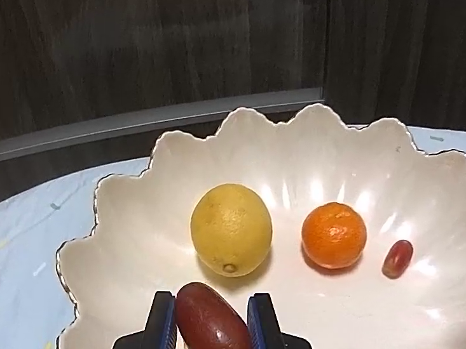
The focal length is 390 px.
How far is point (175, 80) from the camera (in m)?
0.537
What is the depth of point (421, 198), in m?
0.263
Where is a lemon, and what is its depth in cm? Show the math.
Position in the image: (232, 224)
Edge pixels: (231, 183), (231, 276)
Size in the image = 276 - 183 = 93 px
Physical size ≈ 5.8 cm
Distance = focal length × physical size / size in the image = 390 × 5.8 / 93 = 24.3 cm
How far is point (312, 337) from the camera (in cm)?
22.6
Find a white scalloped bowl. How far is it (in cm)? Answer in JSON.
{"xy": [447, 328], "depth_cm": 20.9}
